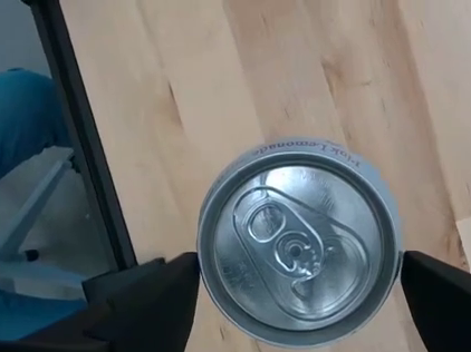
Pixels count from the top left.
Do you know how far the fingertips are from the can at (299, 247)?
Distance is 0.5 in.

